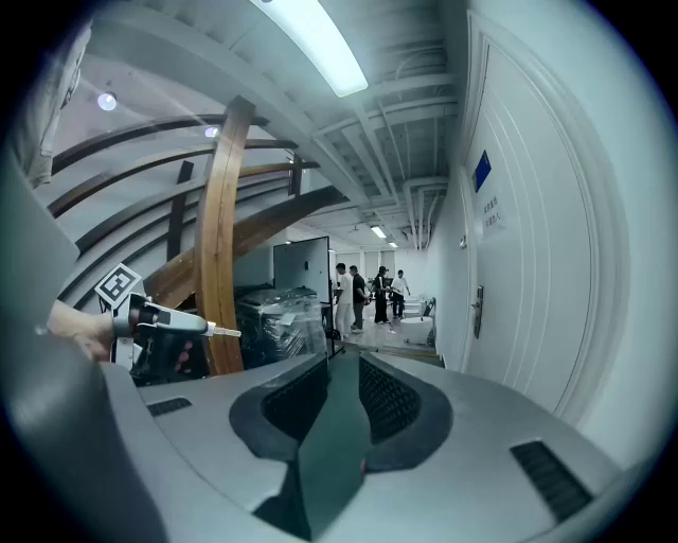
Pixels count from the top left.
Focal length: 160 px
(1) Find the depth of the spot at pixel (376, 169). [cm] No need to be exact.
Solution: 151cm
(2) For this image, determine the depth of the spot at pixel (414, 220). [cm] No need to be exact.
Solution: 290cm
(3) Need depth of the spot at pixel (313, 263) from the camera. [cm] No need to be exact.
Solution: 222cm
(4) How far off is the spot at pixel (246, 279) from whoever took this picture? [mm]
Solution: 2240mm
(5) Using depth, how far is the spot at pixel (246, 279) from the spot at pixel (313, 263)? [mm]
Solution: 1085mm
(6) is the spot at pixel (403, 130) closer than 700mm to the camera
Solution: No
